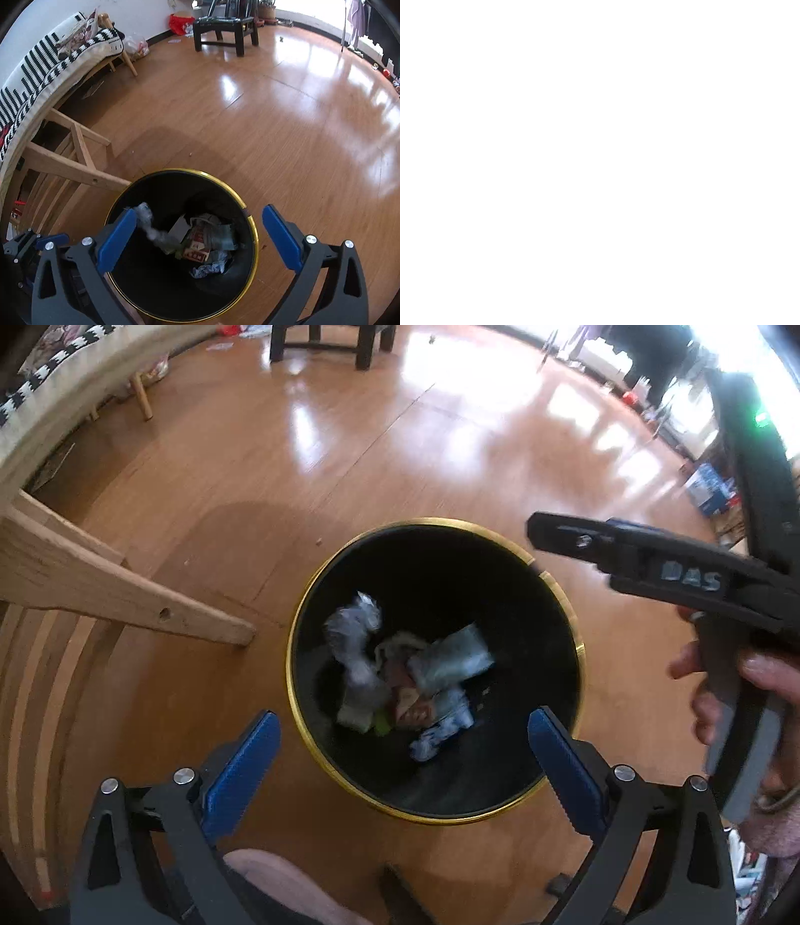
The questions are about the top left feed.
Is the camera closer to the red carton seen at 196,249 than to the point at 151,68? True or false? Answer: true
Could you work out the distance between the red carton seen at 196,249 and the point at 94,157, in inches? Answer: 27.4
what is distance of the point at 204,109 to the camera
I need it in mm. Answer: 695
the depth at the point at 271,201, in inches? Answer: 17.4
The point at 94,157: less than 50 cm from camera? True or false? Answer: false
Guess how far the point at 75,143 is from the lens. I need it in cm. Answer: 41.3
